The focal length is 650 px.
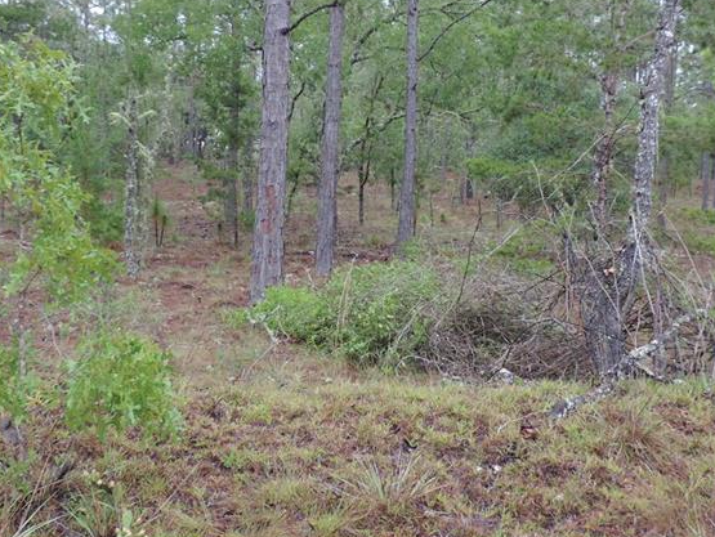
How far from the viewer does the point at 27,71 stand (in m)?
2.63

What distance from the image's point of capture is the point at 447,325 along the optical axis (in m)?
6.59

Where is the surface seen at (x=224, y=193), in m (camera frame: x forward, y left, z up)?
(17.40, 3.52, 2.04)

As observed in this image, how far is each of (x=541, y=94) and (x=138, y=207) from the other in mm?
9277

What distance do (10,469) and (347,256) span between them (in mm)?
12621

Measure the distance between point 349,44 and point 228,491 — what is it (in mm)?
12580

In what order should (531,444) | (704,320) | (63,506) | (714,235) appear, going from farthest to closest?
(714,235) → (704,320) → (531,444) → (63,506)

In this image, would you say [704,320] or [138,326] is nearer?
[704,320]

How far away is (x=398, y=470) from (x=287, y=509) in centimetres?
61

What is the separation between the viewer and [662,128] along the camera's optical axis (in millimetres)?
9741

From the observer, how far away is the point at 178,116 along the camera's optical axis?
54.0 ft

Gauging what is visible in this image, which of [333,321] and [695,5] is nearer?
[333,321]

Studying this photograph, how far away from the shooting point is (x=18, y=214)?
9.19ft

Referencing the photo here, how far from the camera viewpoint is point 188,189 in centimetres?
2900

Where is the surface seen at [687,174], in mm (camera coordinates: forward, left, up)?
(15746, -8178, 2351)

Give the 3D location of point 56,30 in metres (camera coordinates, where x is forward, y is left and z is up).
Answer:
(14.06, 6.60, 5.25)

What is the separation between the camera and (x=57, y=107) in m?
2.71

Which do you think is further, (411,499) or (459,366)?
(459,366)

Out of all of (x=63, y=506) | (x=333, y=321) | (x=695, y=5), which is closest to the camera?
(x=63, y=506)

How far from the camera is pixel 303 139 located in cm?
1572

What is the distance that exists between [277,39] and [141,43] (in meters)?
8.51

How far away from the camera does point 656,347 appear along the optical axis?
4.53 meters

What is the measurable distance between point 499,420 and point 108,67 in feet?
49.2
